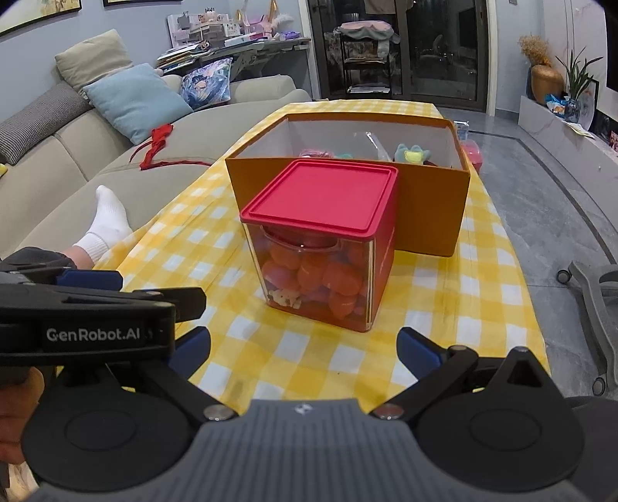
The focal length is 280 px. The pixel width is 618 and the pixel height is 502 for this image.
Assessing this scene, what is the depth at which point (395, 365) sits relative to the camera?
23.6cm

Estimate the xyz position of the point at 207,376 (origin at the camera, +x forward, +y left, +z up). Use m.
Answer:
(0.251, 0.092, -0.111)

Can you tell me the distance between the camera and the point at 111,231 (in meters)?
0.45

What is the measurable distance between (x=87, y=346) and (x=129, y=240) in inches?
17.71

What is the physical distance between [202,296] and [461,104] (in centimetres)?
297.0

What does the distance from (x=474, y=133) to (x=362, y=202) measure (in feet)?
6.75

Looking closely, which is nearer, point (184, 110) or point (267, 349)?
point (267, 349)

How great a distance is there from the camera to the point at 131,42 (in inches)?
43.59

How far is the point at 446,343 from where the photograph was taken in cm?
24.2

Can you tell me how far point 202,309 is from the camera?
0.15 meters

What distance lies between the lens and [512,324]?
237mm

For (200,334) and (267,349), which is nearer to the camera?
(200,334)

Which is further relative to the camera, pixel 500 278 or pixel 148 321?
pixel 500 278

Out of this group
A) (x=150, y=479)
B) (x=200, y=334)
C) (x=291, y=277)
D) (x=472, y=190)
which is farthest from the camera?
(x=472, y=190)

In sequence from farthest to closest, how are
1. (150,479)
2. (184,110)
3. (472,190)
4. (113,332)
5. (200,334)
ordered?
(184,110), (472,190), (200,334), (113,332), (150,479)

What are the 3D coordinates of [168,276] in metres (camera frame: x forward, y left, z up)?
(0.366, 0.185, -0.022)

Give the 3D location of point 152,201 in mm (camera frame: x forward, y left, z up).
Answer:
(577, 338, 132)

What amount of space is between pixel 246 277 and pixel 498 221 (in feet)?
1.22

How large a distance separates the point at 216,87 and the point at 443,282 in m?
1.44

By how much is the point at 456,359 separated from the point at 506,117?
9.806 feet

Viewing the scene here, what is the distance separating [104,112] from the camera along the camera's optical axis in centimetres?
89.5

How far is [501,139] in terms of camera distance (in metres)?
1.60

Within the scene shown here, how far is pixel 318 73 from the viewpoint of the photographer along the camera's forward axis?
2.31 meters
